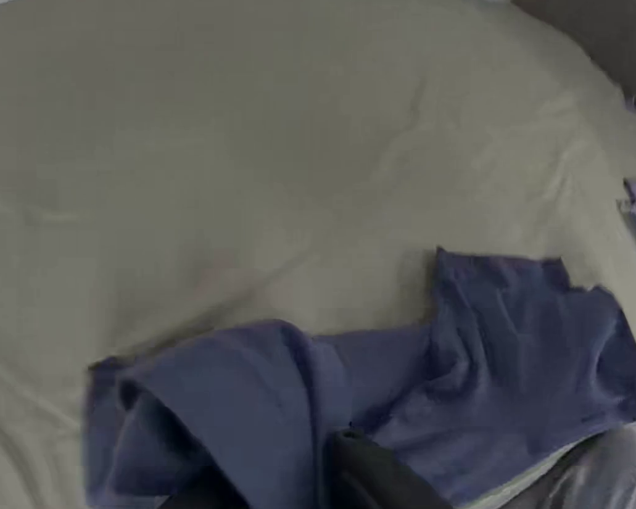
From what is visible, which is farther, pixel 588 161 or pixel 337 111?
pixel 588 161

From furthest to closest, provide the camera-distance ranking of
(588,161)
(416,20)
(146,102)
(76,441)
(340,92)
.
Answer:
(416,20)
(588,161)
(340,92)
(146,102)
(76,441)

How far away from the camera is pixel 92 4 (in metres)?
0.442

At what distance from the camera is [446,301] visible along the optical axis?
0.826ft

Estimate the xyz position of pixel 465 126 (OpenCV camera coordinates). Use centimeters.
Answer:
(17.9, -15.8, 38.6)

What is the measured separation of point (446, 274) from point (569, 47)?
0.924 metres

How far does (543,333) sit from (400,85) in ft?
1.076

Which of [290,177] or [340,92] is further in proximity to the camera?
[340,92]

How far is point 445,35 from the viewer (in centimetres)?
53.6

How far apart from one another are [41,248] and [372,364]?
10.27 inches

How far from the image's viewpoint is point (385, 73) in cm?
41.1

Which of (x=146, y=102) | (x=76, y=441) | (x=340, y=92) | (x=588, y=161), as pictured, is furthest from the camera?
(x=588, y=161)

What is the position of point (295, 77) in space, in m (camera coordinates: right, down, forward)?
(-0.025, -0.202, 0.368)

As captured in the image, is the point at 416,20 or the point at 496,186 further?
the point at 416,20

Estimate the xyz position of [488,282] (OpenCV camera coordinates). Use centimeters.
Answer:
(13.9, 2.2, 26.5)

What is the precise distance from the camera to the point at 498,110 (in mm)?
430

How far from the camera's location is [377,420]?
0.672 feet

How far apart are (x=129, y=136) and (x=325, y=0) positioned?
46.9 cm

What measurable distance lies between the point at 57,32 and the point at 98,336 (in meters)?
0.522

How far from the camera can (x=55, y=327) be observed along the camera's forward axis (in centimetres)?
19.2

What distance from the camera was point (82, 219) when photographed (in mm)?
233

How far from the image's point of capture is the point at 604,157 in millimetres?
456
